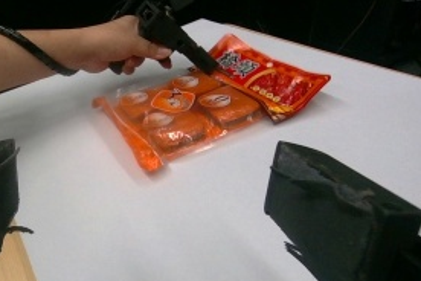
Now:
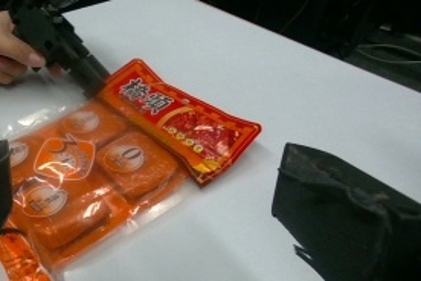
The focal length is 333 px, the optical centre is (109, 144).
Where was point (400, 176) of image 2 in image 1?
out of view
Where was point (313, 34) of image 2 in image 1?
[381, 45]
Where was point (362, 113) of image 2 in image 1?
out of view
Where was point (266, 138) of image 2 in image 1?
hidden
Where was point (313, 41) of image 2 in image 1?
[382, 53]
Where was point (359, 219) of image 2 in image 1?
on the gripper
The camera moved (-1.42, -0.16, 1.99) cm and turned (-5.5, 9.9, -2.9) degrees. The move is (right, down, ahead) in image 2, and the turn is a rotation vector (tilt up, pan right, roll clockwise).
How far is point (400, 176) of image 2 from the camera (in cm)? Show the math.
Match in image 1: out of view, so can't triangulate
Estimated depth ≈ 29.7 cm
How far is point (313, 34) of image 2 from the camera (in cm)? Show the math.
Match in image 1: (381, 45)
Lens distortion: small
Without the rotation = (381, 45) rotated by (5.5, -9.9, 2.9) degrees = (307, 34)
Shift in x = 307 - 313 = -6 px, too small to triangulate
Estimated depth ≈ 150.4 cm
